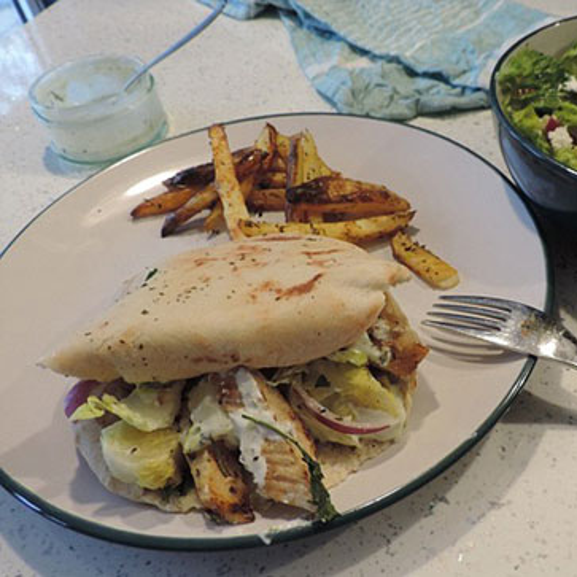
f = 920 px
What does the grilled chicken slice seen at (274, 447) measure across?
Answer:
roughly 2.7 cm
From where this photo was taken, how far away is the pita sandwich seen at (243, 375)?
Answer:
roughly 37.5 cm
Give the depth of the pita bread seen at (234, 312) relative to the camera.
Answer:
roughly 37.4 cm
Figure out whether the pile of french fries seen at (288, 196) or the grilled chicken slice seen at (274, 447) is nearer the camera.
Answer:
the grilled chicken slice
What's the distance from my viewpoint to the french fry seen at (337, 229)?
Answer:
roughly 48.8 cm
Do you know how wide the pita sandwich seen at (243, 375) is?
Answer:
roughly 14.3 cm
